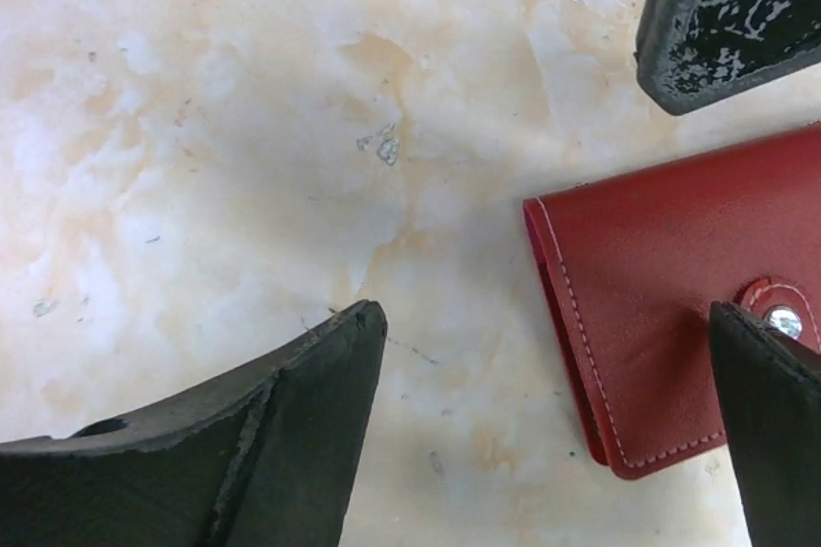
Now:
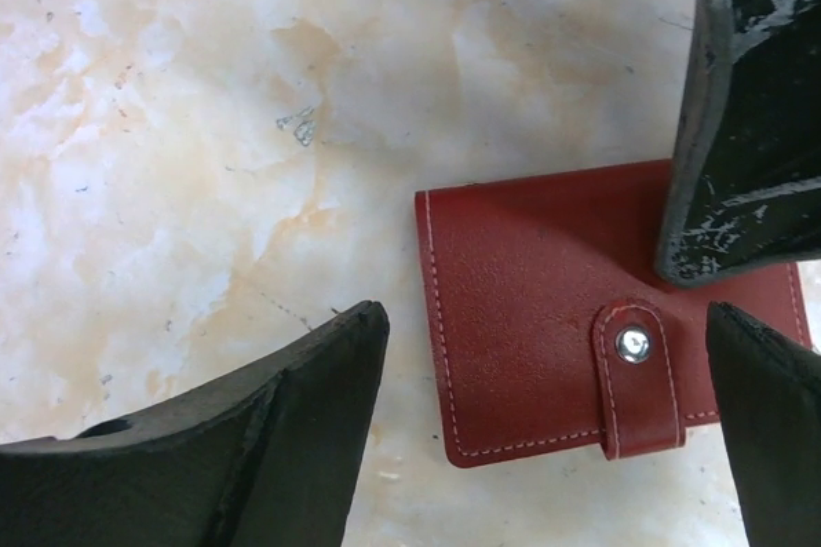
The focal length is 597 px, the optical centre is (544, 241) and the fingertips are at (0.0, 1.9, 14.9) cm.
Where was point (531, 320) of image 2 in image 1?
[675, 315]
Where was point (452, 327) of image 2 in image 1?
[594, 335]
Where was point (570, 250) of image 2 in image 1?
[697, 239]
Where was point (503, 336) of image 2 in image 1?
[649, 337]
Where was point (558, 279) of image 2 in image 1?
[693, 269]
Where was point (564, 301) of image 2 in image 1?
[704, 291]
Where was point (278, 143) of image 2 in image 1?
[362, 166]
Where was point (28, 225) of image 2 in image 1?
[98, 286]
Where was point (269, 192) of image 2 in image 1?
[359, 218]
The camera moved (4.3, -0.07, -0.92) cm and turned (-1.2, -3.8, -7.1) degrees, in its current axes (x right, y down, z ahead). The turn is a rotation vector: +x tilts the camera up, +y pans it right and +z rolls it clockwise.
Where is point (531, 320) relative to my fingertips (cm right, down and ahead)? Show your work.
Same point in image 1: (675, 315)
Lens distortion: small
Without the rotation = (675, 315) rotated by (1.2, 3.8, 7.1) degrees = (707, 322)
Parallax in x = 707 - 531 = 176 px
Pixels from centre = 707 - 544 = 163 px
Depth = (focal length * move right - pixels from centre * move ahead) / parallax = (597 * 4.3 - 163 * (-0.92)) / 176 = (2567.1 - (-149.96)) / 176 = 2717.06 / 176 = 15.4 cm
Right of the camera = (x - centre x) * depth / focal length = (531 - 544) * 15.4 / 597 = -0.3 cm
Down from the camera = (y - centre y) * depth / focal length = (320 - 241) * 15.4 / 597 = 2.0 cm
Offset = (right, down, depth) - fingertips = (-0.3, 2.0, 15.4) - (0.0, 1.9, 14.9) = (-0.3, 0.1, 0.5) cm
Between the fingers? yes
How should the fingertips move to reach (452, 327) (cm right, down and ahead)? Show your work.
Same point in image 1: (594, 335)
Lens distortion: small
Without the rotation = (594, 335) rotated by (1.2, 3.8, 7.1) degrees = (623, 331)
Parallax in x = 623 - 452 = 171 px
Pixels from centre = 623 - 544 = 79 px
Depth = (focal length * move right - pixels from centre * move ahead) / parallax = (597 * 4.3 - 79 * (-0.92)) / 171 = (2567.1 - (-72.68)) / 171 = 2639.78 / 171 = 15.4 cm
Right of the camera = (x - centre x) * depth / focal length = (452 - 544) * 15.4 / 597 = -2.4 cm
Down from the camera = (y - centre y) * depth / focal length = (327 - 241) * 15.4 / 597 = 2.2 cm
Offset = (right, down, depth) - fingertips = (-2.4, 2.2, 15.4) - (0.0, 1.9, 14.9) = (-2.4, 0.3, 0.5) cm
Between the fingers? maybe
